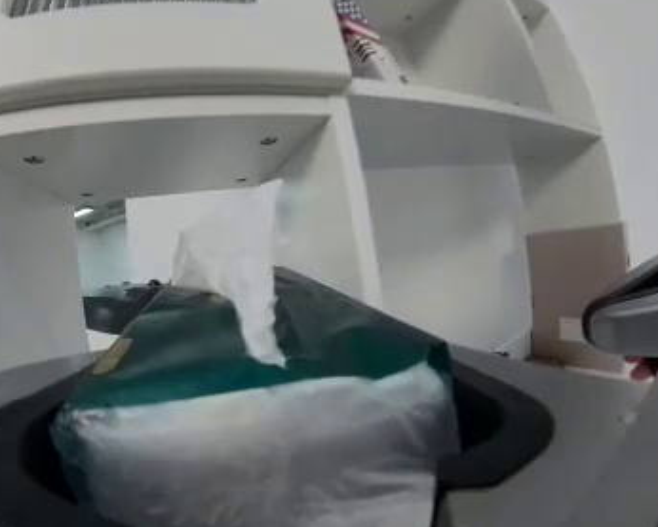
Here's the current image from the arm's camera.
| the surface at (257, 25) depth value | 14.1 centimetres |
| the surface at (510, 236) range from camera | 75.4 centimetres |
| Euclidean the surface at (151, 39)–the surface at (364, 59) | 26.1 centimetres |
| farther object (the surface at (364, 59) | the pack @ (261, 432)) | the surface at (364, 59) |
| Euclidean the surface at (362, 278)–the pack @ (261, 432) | 14.0 centimetres |
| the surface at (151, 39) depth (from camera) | 11.1 centimetres |
